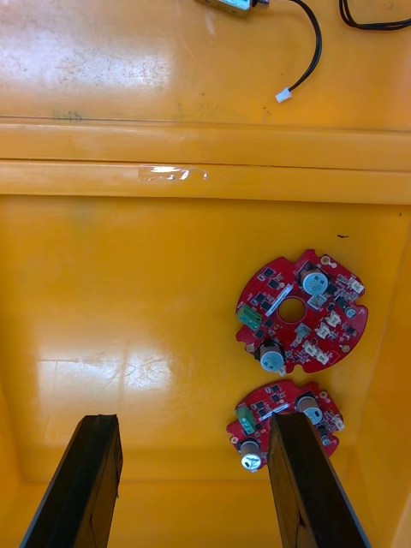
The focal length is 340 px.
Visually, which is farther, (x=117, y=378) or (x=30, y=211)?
(x=117, y=378)

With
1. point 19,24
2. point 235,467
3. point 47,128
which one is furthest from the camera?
point 235,467

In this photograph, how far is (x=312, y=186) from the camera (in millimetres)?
155

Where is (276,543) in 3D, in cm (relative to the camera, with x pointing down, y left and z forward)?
(24.1, -6.8, 28.8)

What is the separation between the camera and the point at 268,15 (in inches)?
7.31

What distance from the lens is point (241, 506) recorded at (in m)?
0.30

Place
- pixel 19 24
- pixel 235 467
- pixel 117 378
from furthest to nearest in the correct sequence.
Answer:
pixel 235 467
pixel 117 378
pixel 19 24

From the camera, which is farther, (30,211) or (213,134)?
(30,211)

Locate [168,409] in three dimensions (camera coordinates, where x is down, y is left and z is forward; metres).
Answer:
(0.120, 0.024, 0.280)

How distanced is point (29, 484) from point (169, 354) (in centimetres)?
19.3

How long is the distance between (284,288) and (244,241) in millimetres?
45

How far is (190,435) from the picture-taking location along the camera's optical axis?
0.29 m

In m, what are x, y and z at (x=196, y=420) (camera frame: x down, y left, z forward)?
(0.132, 0.001, 0.285)

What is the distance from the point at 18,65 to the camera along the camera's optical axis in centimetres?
19.2

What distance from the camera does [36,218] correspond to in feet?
0.73

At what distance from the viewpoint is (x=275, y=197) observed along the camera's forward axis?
15.7 centimetres

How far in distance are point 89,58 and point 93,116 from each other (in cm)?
3.0

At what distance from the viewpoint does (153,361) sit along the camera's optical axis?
264 mm

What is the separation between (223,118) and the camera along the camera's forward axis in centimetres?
20.4

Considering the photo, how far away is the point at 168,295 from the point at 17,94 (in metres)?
0.16

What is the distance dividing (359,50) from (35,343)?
29.2cm

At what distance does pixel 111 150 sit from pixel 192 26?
0.322 ft

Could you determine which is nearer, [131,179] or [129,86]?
[131,179]
